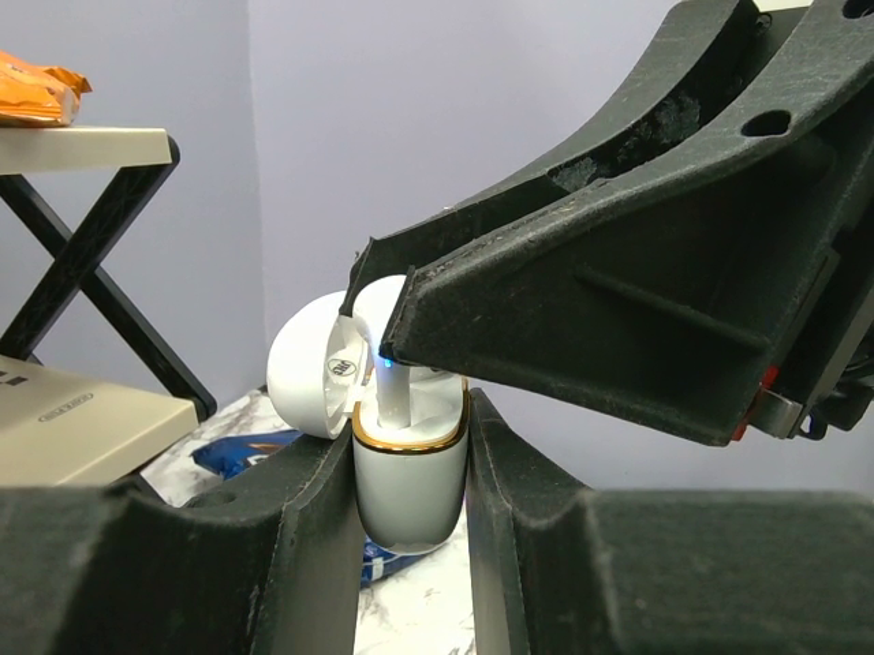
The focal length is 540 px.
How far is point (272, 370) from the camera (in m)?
0.095
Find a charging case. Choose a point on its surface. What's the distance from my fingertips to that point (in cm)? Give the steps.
Where the fingertips would meet: at (417, 401), depth: about 14.9 cm
Charging case: at (411, 467), depth: about 9.4 cm
Forward = object depth - fingertip depth = 9.4 - 14.9 = -5.5 cm
Right of the fingertips: about 0.1 cm
Down from the fingertips: about 0.5 cm
Distance = sqrt(forward^2 + right^2 + down^2) = sqrt((-5.5)^2 + 0.1^2 + 0.5^2) = 5.5 cm
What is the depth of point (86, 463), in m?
0.340
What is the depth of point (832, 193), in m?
0.105
